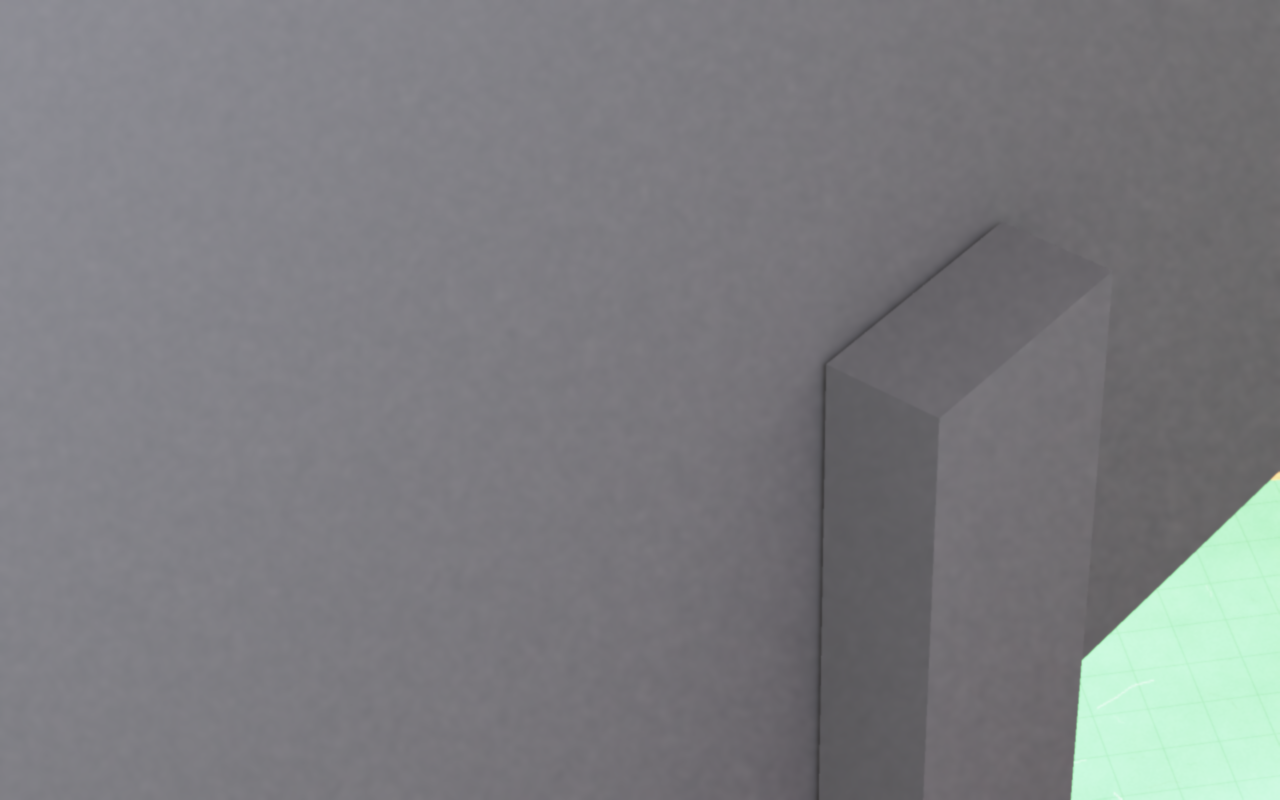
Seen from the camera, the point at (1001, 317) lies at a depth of 658 millimetres.
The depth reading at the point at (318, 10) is 495 millimetres.
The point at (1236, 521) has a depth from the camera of 1038 millimetres.
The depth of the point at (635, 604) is 631 millimetres.
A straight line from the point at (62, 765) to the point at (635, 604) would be 141 millimetres long.
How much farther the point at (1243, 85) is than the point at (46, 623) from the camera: 245 millimetres.
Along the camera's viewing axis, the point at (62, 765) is 517 millimetres out.
